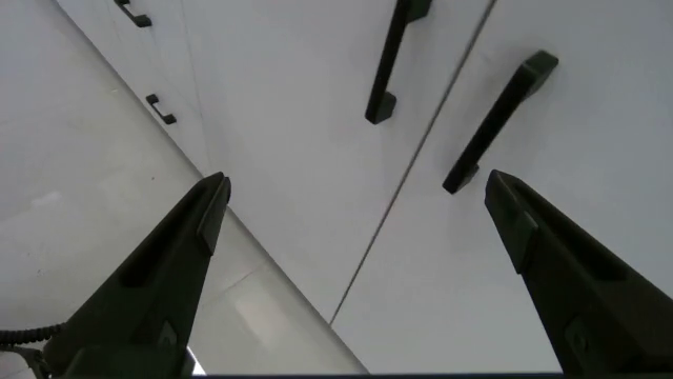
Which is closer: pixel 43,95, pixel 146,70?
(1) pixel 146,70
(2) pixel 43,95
(1)
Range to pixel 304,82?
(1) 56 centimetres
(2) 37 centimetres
(2)
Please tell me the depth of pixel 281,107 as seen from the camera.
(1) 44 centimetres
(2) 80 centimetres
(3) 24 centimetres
(1)
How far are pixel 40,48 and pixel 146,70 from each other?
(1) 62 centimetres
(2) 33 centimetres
(1)
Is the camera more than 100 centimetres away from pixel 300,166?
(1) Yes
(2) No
(2)
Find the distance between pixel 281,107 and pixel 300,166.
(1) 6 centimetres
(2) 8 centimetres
(2)
